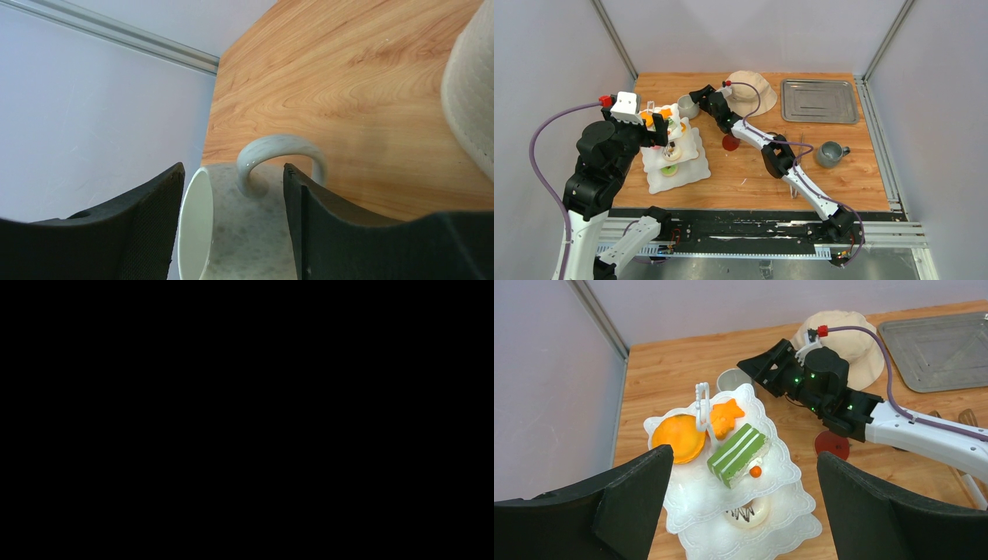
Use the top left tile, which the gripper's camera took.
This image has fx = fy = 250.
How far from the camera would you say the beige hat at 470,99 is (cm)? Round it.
roughly 11 cm
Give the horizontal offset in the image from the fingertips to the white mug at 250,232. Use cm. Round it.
1 cm to the right
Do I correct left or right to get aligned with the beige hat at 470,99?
right
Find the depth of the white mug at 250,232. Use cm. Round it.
roughly 13 cm
